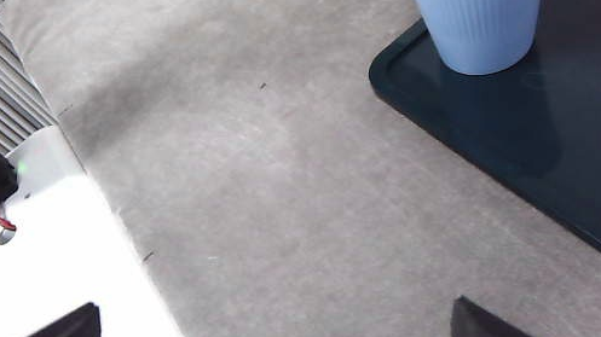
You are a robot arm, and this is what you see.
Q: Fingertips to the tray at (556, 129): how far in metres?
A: About 0.242 metres
